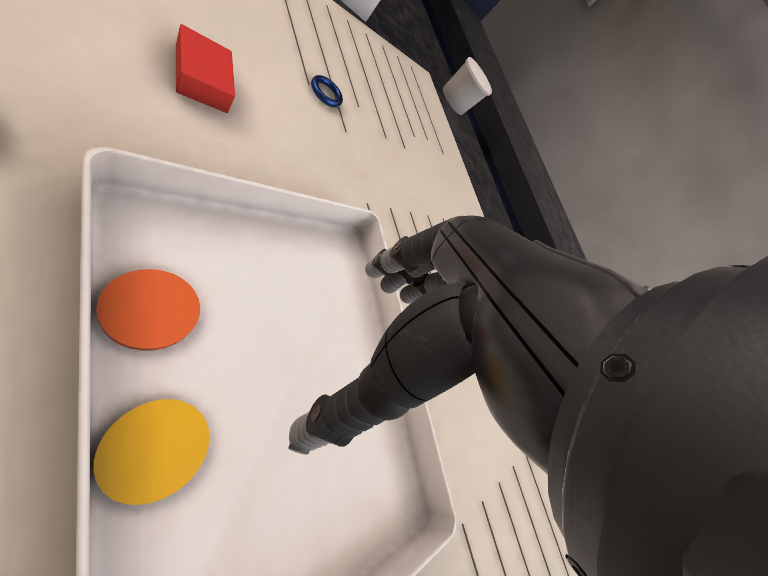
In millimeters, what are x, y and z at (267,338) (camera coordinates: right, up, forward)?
(-119, -52, 313)

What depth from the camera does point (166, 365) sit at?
25.0 cm

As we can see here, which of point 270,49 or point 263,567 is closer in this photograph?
point 263,567

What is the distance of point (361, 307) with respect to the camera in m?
0.412

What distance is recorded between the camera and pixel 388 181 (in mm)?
570

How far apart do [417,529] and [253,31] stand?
2.352 ft

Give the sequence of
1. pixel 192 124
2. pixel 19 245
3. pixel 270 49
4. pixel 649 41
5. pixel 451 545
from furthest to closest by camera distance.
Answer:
pixel 649 41, pixel 270 49, pixel 451 545, pixel 192 124, pixel 19 245

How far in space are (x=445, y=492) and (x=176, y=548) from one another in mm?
256

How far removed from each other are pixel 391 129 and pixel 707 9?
2.034 metres

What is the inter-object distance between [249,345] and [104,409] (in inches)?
4.33

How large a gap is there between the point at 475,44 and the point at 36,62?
4.872 ft

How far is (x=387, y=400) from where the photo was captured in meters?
0.089

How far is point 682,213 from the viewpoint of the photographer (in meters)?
1.577

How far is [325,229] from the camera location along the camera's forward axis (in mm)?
418

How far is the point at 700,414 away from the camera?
1.16 inches

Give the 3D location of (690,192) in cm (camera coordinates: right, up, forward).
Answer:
(155.7, 48.5, 155.3)

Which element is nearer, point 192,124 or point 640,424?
point 640,424

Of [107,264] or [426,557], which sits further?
[426,557]

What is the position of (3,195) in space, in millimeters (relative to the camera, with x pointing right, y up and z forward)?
(-280, 68, 225)

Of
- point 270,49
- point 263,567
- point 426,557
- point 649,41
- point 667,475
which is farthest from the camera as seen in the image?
point 649,41

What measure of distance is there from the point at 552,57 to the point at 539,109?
305mm

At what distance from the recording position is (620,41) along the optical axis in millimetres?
1717

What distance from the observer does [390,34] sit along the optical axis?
89.2cm
